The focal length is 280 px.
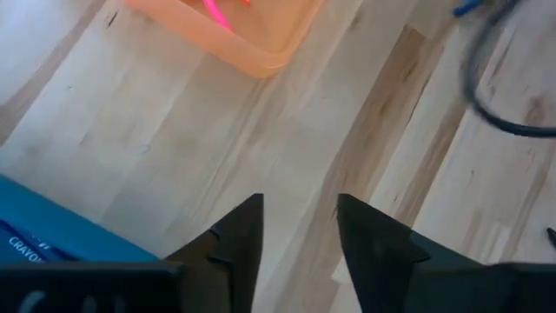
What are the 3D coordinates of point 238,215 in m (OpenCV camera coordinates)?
(-0.012, 0.017, 0.084)

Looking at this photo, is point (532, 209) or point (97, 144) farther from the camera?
point (532, 209)

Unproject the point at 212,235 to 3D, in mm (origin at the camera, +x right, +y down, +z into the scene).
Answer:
(-17, 19, 71)

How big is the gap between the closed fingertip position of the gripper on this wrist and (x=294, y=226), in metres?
0.13

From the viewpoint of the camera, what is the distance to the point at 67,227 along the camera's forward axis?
0.17 metres

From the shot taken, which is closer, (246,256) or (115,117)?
(246,256)

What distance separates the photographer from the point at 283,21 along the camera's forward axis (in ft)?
0.80

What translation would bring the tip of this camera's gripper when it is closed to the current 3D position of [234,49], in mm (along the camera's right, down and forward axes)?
(-41, -94, 82)

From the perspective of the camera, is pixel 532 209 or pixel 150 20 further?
pixel 532 209

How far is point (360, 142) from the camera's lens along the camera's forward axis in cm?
24.4

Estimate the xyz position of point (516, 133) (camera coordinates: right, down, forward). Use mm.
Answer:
(225, -25, 265)

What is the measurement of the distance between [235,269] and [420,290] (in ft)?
0.12

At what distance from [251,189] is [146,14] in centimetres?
16.7

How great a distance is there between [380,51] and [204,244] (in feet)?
0.81

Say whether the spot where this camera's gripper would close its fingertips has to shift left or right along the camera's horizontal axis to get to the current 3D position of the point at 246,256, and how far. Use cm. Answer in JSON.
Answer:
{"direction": "left", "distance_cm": 1.9}

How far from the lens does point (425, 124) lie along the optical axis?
0.25 metres

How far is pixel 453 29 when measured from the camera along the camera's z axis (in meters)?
0.27

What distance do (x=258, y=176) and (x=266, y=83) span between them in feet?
0.26

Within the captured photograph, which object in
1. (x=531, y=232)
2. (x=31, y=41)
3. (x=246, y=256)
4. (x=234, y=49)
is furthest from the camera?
(x=531, y=232)

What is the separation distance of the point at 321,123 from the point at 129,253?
17.4cm

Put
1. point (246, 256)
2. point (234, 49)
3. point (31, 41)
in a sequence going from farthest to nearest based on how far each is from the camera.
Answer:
point (31, 41), point (234, 49), point (246, 256)

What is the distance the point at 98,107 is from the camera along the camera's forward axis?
21.8cm

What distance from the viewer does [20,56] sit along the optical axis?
0.21 meters

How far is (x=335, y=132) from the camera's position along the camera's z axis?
242 mm

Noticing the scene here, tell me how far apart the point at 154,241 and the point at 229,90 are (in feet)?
0.43

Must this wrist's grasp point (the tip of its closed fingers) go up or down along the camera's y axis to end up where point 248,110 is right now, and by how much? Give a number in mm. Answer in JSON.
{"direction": "up", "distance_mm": 59}

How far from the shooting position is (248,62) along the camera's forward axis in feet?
0.67
